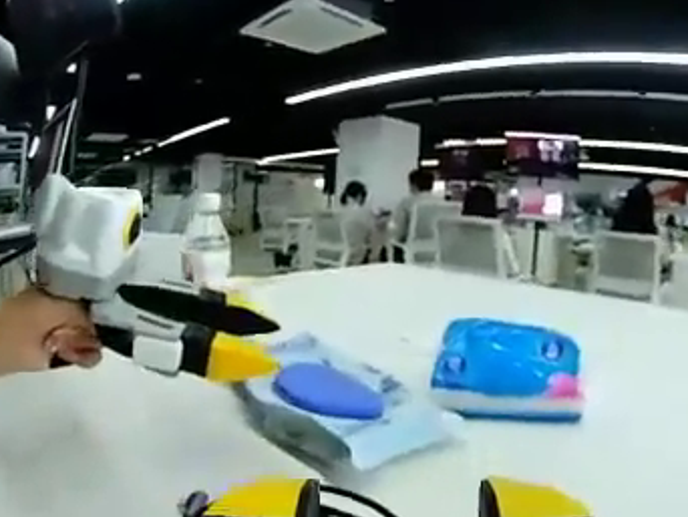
Operator: Does the blue package at (497, 371) surpass 17 centimeters in width?
a) Yes
b) No
Robot: b)
Operator: Quick one: depth of the blue package at (497, 371)?
a) 13 centimeters
b) 8 centimeters
c) 34 centimeters
d) 21 centimeters
Robot: c)
